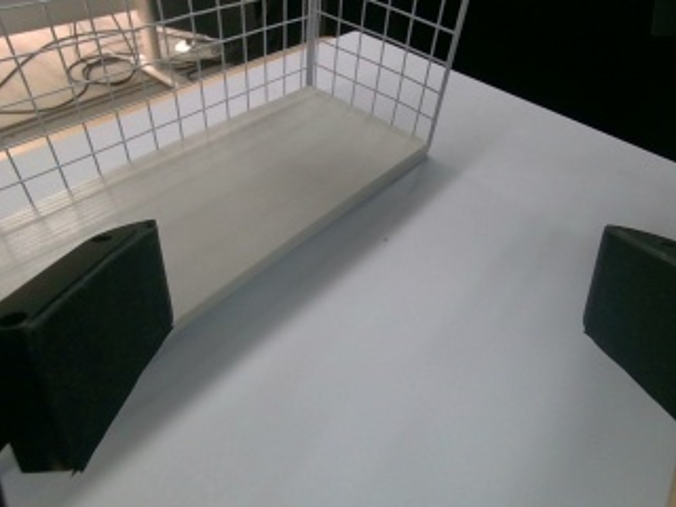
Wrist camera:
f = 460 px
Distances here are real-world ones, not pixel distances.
distance from pixel (495, 442) to pixel (368, 410) is roughly 7.1 centimetres
The camera is separated from pixel (239, 355) by 27.0 centimetres.
Seen from the camera, pixel (180, 231) lies at a depth of 31.7 centimetres.
Of pixel (467, 368) and pixel (508, 301), the camera is closer to pixel (467, 368).
